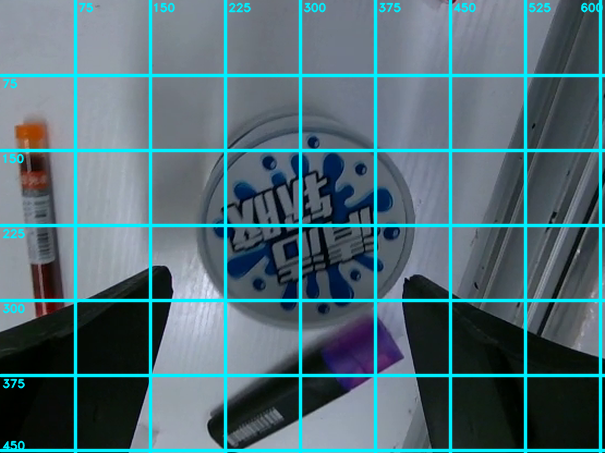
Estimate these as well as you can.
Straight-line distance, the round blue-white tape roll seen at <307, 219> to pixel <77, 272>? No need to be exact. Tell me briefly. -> roughly 13cm
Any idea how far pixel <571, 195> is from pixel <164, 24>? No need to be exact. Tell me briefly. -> Roughly 20cm in a straight line.
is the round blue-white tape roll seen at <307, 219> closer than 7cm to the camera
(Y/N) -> N.
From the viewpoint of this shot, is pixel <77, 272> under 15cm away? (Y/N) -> N.
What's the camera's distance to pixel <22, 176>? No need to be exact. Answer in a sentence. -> That's 17cm.
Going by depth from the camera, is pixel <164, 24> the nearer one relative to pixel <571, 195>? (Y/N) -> Y.
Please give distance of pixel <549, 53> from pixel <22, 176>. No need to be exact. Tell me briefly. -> About 23cm.
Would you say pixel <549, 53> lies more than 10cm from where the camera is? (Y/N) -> Y.
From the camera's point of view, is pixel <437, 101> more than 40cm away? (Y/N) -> N.
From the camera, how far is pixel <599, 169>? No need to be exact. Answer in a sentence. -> I'd say 20cm.
